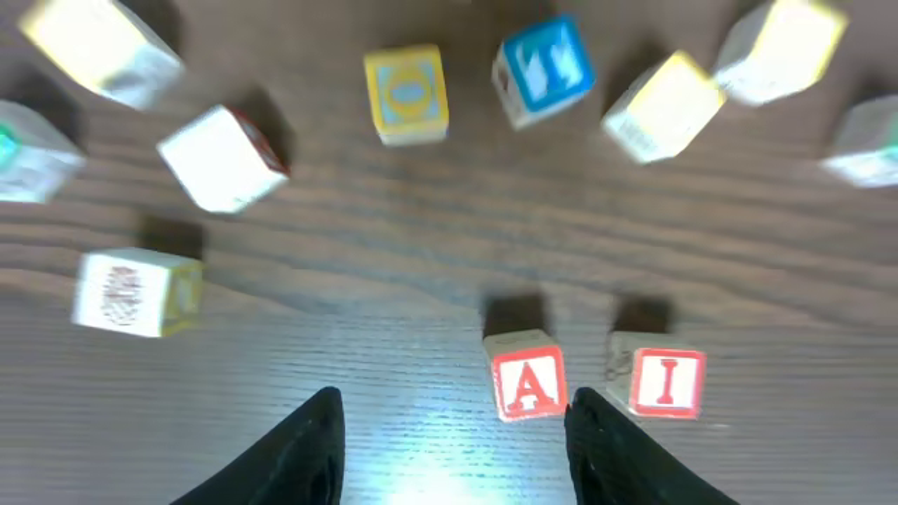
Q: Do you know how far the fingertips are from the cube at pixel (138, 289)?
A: About 14.9 cm.
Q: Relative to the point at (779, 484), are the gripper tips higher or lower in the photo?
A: Higher.
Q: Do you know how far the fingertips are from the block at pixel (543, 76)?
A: About 14.0 cm.
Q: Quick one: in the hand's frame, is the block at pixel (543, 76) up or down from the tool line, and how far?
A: Up 5.6 cm.
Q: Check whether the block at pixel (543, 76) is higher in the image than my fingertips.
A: Yes.
